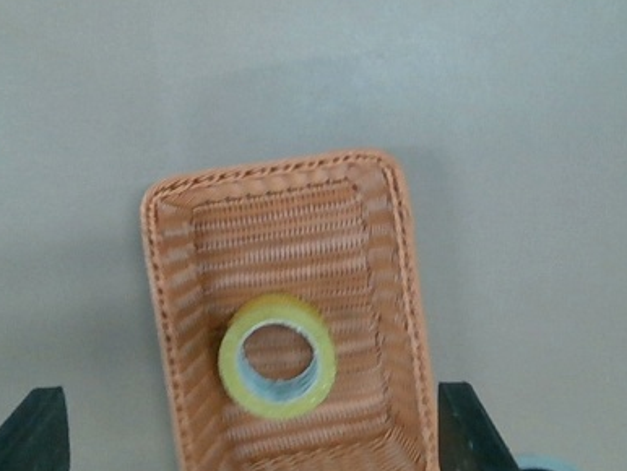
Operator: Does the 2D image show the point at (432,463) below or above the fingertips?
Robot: In the 2D image, the point at (432,463) is below the fingertips.
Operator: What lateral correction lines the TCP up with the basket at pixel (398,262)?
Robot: Maybe 111 millimeters to the right.
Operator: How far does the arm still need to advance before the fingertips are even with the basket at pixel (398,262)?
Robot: Roughly 412 millimeters ahead of the tips.
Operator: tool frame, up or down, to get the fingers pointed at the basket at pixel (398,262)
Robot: Go down.
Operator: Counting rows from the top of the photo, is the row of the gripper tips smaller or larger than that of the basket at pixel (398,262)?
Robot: The row number is larger for the gripper tips.
